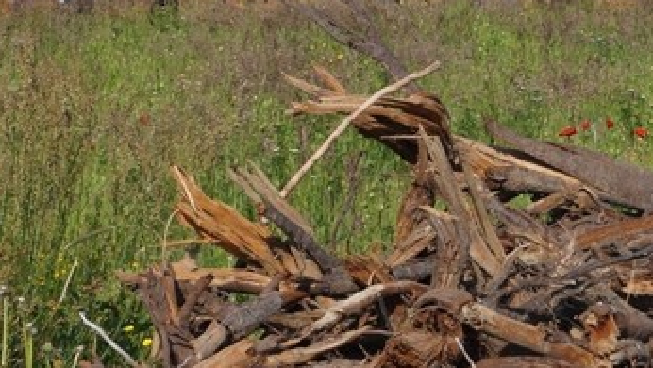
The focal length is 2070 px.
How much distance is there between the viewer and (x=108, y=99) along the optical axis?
9857mm

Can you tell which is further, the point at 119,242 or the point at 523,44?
the point at 523,44

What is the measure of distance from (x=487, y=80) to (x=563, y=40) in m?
2.38

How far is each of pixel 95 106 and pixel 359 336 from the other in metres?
3.31

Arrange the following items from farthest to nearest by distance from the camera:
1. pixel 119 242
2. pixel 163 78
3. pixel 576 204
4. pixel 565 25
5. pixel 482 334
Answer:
pixel 565 25 → pixel 163 78 → pixel 119 242 → pixel 576 204 → pixel 482 334

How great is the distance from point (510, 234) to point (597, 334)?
59 centimetres

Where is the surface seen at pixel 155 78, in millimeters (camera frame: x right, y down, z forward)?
(-930, -575, 11244)

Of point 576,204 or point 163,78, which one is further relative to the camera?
point 163,78

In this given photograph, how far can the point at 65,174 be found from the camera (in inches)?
245

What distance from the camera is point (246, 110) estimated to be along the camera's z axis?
919 centimetres

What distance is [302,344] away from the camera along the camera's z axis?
471 centimetres

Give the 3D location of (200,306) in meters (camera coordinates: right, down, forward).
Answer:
(-0.30, 0.29, 4.94)

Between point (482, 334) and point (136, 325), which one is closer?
point (482, 334)

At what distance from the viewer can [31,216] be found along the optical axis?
593cm

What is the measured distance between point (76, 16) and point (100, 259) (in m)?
7.80

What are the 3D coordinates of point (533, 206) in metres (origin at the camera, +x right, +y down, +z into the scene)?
(0.54, 0.06, 5.44)

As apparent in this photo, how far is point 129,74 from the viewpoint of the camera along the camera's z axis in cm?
1153

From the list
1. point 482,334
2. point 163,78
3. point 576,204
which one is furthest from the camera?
point 163,78

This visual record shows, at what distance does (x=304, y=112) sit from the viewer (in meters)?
5.20

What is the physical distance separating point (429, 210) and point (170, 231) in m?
2.14

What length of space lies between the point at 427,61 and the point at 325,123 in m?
2.39

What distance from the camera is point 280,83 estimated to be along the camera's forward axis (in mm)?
10313

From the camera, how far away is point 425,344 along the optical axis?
4414mm
